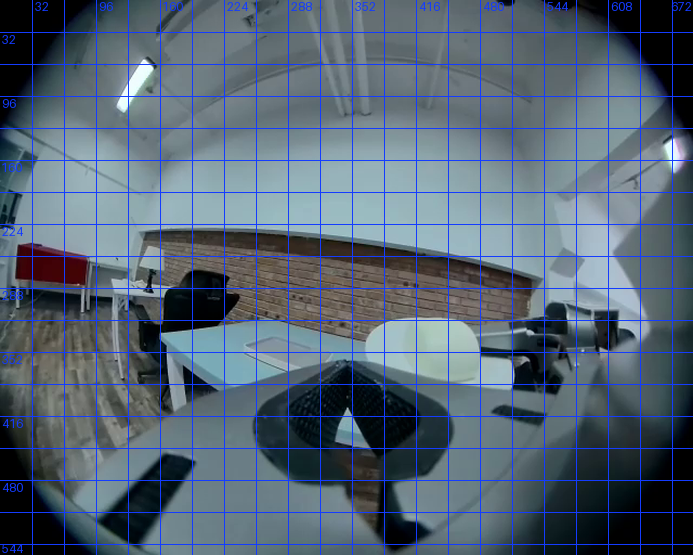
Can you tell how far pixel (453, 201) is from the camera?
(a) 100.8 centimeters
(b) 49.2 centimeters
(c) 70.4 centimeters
(a)
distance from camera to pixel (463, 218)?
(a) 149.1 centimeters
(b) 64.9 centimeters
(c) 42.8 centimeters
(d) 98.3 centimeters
(d)
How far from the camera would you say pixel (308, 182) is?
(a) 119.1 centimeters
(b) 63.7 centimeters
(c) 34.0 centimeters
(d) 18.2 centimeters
(a)
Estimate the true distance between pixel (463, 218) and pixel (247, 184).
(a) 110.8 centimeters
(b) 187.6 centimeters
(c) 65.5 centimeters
(b)
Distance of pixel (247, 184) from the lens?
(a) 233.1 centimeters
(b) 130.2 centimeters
(b)
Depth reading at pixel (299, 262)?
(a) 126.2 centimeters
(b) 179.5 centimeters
(a)
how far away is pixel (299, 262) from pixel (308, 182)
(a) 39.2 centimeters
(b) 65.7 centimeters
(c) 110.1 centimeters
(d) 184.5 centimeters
(b)
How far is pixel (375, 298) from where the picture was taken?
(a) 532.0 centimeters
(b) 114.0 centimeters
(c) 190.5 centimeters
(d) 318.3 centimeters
(b)
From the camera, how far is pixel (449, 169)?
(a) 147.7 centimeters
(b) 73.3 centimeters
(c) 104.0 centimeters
(c)
